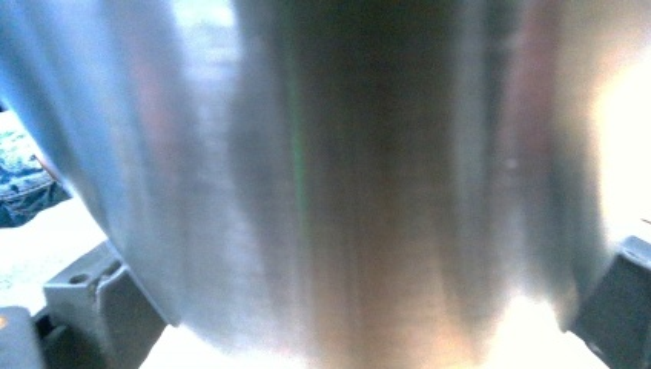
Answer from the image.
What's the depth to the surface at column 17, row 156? ~27.8cm.
